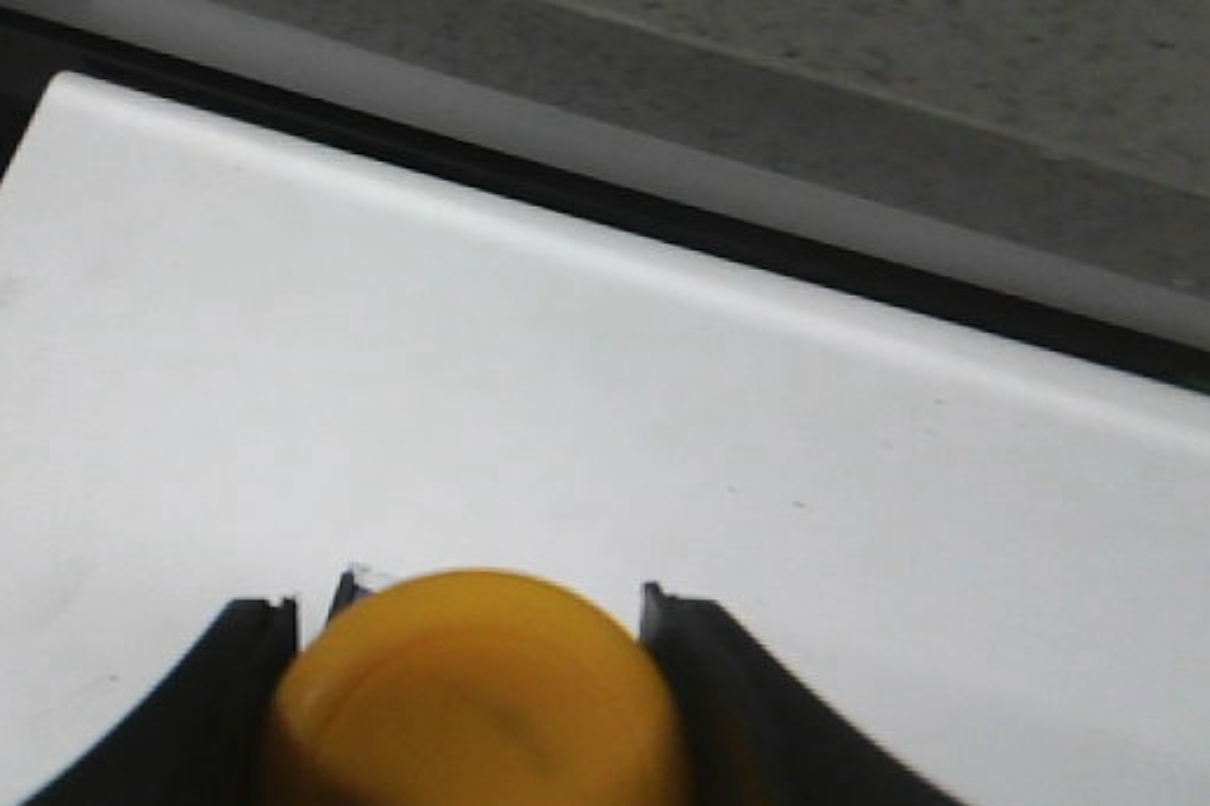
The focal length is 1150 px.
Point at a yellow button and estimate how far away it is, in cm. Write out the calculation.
Position in the image: (474, 781)
Endpoints: (259, 798), (688, 798)
Size in the image = 688 - 259 = 429 px
Actual size ≈ 3.7 cm
Depth = focal length * actual size / size in the image = 1150 * 3.7 / 429 = 9.9 cm
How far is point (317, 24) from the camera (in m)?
0.31
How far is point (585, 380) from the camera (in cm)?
34.1
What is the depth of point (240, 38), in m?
0.33
